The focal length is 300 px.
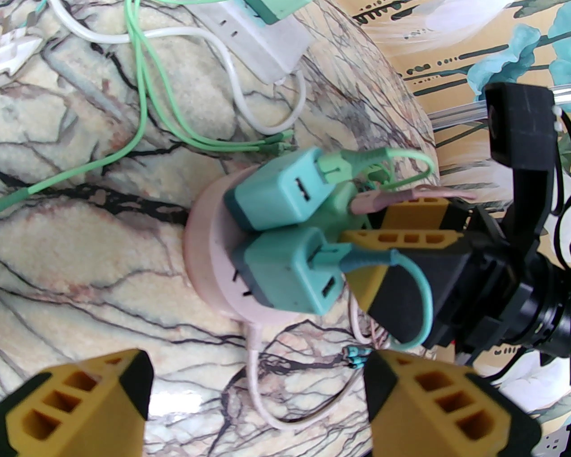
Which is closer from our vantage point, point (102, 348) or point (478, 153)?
point (102, 348)

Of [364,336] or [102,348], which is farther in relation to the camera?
[364,336]

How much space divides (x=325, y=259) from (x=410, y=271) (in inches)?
1.53

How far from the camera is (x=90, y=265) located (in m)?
0.126

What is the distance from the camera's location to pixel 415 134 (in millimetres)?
559

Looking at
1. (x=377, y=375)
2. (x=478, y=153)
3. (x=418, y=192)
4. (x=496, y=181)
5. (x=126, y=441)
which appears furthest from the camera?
(x=478, y=153)

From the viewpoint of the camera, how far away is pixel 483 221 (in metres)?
0.137

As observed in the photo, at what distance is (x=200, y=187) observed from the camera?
18.1cm

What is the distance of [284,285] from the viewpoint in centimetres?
14.5

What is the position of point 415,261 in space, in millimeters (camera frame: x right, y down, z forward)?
(56, 14, 119)

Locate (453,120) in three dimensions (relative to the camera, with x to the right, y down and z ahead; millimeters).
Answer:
(478, -294, 695)

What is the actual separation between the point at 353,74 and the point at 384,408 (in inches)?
15.95

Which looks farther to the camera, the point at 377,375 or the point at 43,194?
the point at 43,194

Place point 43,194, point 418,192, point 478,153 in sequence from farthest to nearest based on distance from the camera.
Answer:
point 478,153 > point 418,192 > point 43,194

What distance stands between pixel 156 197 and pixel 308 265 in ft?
0.304

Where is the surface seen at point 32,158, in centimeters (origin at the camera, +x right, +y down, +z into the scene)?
(-12.5, -3.4, 10.4)

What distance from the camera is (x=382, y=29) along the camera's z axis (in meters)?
0.473

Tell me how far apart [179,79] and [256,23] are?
0.079 metres

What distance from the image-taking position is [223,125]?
0.198m

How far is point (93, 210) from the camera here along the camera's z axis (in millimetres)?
130

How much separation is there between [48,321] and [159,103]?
14.2 cm

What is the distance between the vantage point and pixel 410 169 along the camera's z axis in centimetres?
48.5

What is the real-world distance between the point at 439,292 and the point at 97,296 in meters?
0.164
